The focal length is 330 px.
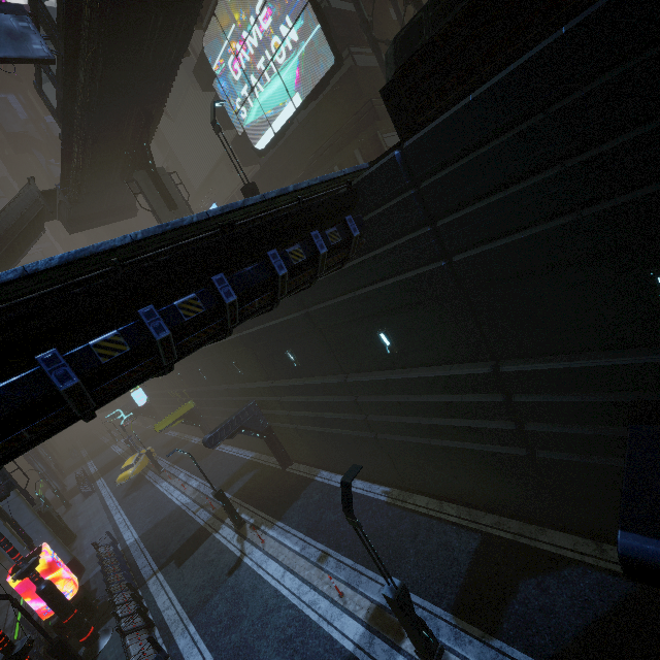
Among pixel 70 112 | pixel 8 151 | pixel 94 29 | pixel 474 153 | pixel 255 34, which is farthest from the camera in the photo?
pixel 8 151

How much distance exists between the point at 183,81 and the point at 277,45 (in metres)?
20.1

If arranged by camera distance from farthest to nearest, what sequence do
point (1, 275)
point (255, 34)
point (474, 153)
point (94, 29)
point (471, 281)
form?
point (255, 34), point (94, 29), point (471, 281), point (474, 153), point (1, 275)

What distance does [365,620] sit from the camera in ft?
34.3

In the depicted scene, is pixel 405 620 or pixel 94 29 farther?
pixel 94 29

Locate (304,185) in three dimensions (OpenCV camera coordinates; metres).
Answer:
(-0.53, -3.02, 6.87)

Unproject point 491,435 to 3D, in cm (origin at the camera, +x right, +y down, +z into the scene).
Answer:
(482, 316, 985)

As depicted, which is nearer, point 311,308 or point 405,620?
point 405,620

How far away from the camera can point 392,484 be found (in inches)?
602

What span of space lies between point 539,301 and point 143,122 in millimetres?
23224

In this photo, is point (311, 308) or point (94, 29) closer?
point (311, 308)

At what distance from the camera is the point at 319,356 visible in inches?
547

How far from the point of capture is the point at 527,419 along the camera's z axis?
28.9 feet

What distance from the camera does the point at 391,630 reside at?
388 inches

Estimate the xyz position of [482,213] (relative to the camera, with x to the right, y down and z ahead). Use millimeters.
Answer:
(3255, -2483, 7062)

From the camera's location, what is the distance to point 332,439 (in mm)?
16312

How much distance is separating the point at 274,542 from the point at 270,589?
7.45 feet

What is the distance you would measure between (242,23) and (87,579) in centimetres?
3561

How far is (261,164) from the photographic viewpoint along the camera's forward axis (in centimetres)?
2692

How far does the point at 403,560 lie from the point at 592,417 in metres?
8.10

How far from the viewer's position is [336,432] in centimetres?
1573

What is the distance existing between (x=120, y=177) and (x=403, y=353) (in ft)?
87.0

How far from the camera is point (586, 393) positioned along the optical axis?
770cm
